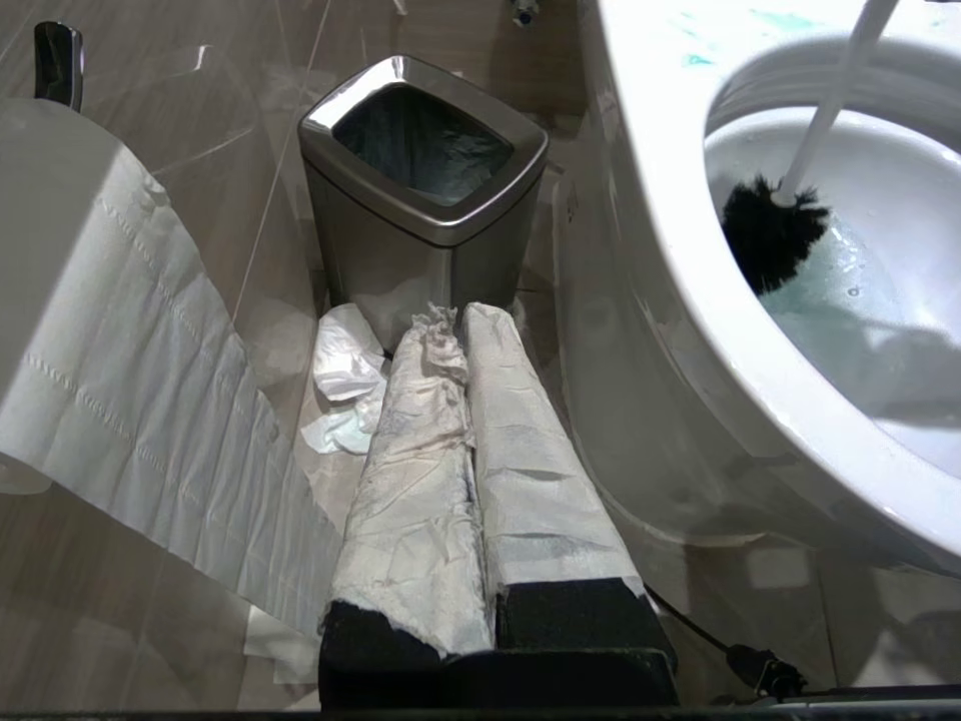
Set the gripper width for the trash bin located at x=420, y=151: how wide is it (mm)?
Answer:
Best guess: 256 millimeters.
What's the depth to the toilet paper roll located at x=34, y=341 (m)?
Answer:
Close to 0.176 meters.
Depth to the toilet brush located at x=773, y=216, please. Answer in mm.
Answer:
Maybe 604 millimeters.
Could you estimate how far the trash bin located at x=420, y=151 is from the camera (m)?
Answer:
Roughly 0.758 meters from the viewpoint.
